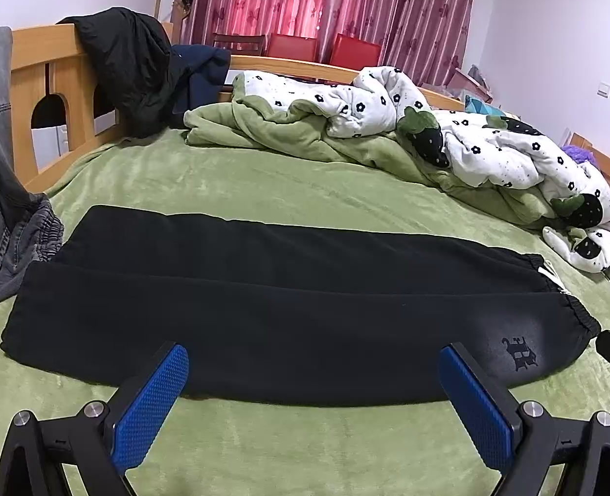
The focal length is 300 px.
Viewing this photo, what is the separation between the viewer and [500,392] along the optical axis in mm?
71

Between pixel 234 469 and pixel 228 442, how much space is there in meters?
0.027

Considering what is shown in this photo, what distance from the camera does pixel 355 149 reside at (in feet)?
2.682

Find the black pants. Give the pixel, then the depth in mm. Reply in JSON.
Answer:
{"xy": [270, 306], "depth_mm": 348}

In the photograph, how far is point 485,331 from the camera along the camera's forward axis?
352mm

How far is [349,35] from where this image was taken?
75.79 inches

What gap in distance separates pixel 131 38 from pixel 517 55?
248.0cm

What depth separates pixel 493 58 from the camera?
1.820 meters

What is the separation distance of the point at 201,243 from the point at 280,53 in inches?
81.47

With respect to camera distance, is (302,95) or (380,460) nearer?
(380,460)

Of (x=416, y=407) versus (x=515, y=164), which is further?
(x=515, y=164)

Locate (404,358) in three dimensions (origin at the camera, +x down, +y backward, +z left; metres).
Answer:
(0.126, -0.316, -0.113)

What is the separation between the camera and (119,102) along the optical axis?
0.651 meters

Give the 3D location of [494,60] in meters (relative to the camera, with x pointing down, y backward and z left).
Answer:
(-1.608, -1.808, -1.580)

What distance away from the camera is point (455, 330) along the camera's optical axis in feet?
1.154

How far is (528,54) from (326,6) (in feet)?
5.169

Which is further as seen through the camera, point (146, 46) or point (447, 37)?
point (447, 37)

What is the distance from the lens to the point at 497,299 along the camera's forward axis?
0.398 metres
